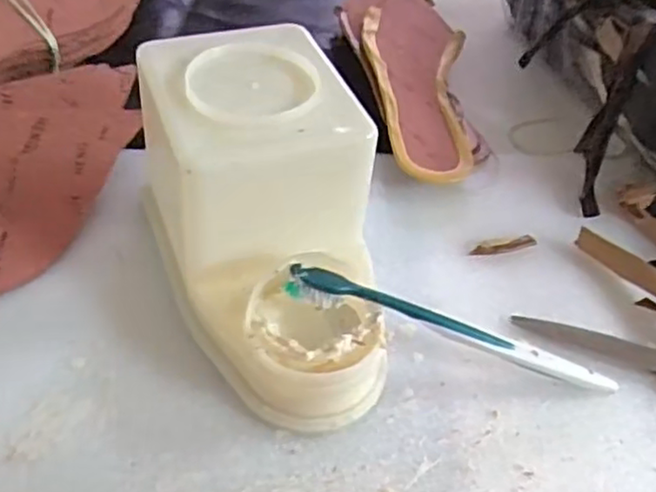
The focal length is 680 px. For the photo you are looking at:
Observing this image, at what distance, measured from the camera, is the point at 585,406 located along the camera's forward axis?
363 millimetres

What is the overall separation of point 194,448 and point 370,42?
0.371 m

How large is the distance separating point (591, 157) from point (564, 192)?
44 mm

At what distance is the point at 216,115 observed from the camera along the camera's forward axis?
325 mm

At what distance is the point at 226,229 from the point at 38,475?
0.141 meters

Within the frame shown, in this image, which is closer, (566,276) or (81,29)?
(566,276)

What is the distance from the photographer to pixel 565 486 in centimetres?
33.0

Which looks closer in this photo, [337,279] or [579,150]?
[337,279]

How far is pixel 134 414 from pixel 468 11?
0.520 metres

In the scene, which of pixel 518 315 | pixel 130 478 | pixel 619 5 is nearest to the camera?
pixel 130 478

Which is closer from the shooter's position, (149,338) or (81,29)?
(149,338)

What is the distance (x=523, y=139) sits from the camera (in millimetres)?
529

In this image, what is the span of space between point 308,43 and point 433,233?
0.145 m

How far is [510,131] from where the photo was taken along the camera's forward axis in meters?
0.540

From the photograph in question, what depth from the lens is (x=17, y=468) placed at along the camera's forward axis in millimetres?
311

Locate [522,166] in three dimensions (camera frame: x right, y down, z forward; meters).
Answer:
(0.141, -0.058, 0.496)

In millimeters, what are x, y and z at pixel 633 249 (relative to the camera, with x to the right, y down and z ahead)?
(200, 3, 446)

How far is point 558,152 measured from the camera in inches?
20.01

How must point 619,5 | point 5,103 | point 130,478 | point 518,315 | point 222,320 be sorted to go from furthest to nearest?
point 619,5 > point 5,103 > point 518,315 > point 222,320 > point 130,478

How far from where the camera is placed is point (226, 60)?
0.350m

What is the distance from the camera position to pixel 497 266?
425mm

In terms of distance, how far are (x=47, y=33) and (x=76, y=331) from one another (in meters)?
0.258

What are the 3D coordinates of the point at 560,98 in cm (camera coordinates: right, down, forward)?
(19.7, -12.5, 57.7)
